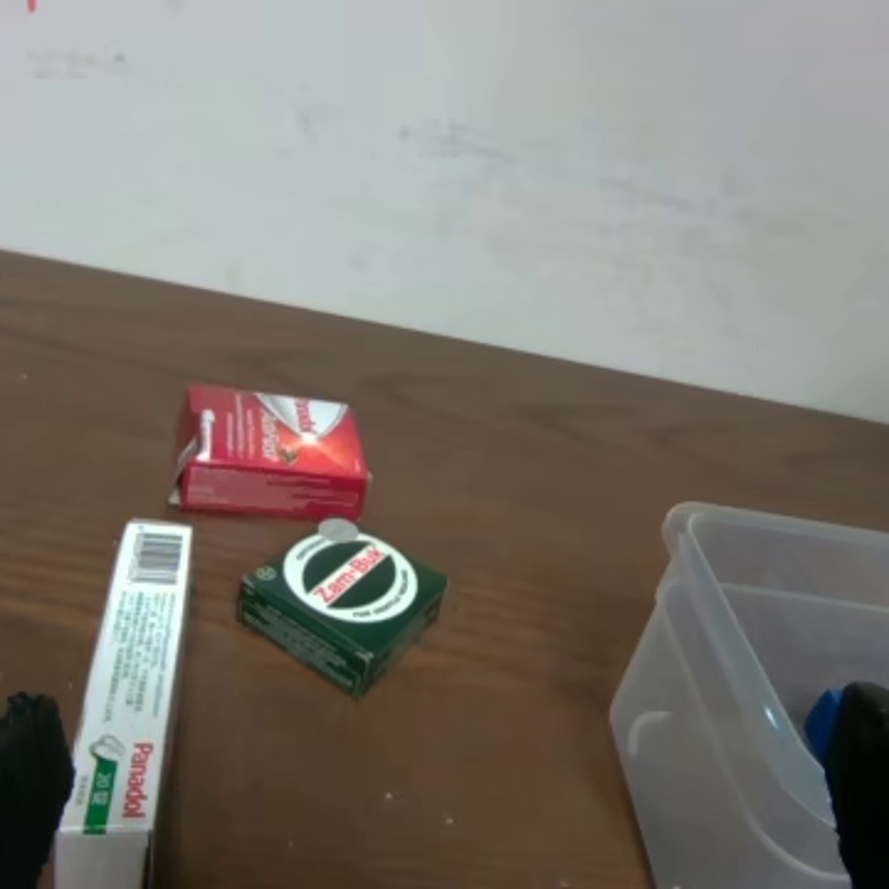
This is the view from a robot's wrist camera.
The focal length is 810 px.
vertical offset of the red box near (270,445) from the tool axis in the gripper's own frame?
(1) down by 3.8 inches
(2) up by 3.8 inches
1
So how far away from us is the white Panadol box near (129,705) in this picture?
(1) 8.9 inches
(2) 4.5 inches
1
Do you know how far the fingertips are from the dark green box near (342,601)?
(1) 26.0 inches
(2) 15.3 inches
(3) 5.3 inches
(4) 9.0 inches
4
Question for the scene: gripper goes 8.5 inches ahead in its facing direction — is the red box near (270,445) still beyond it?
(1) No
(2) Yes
2
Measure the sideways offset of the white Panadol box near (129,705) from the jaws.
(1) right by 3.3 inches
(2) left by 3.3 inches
2
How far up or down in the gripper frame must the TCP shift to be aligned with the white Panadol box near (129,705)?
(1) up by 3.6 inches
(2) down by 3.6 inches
2
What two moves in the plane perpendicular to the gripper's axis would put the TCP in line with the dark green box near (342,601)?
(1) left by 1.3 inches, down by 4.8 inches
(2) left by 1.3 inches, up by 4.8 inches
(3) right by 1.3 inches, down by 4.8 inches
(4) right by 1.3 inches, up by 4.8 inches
1
